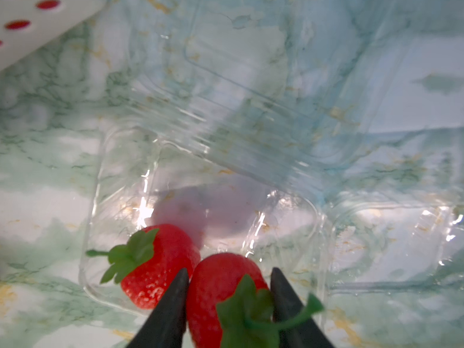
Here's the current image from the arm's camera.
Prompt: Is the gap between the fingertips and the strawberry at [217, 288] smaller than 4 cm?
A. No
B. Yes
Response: B. Yes

